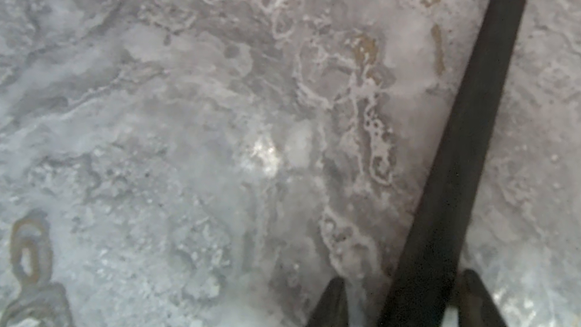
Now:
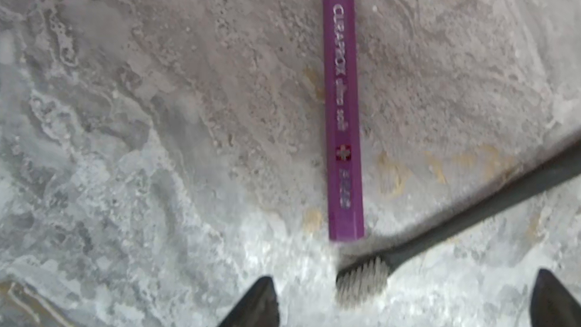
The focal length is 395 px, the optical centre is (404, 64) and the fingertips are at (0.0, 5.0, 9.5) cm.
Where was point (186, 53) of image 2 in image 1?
[545, 191]
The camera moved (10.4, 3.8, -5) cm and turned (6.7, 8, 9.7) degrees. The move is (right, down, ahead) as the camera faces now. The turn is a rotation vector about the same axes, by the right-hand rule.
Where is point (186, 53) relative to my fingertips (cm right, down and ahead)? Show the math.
Same point in image 1: (545, 191)
Lens distortion: small
Without the rotation = (545, 191) rotated by (-6.7, -8, -9.7) degrees = (513, 216)
Disparity in x = 513 - 186 = 327 px
Pixels from centre = 513 - 404 = 109 px
Depth = (focal length × move right - pixels from centre × move ahead) / disparity = (395 × 10.4 - 109 × (-5)) / 327 = (4108 - (-545)) / 327 = 4653 / 327 = 14.2 cm
Right of the camera = (x - centre x) × depth / focal length = (186 - 404) × 14.2 / 395 = -7.8 cm
Down from the camera = (y - centre y) × depth / focal length = (53 - 64) × 14.2 / 395 = -0.4 cm
Offset = (right, down, depth) - fingertips = (-7.8, -0.4, 14.2) - (0.0, 5.0, 9.5) = (-7.8, -5.4, 4.7) cm
Between the fingers? no
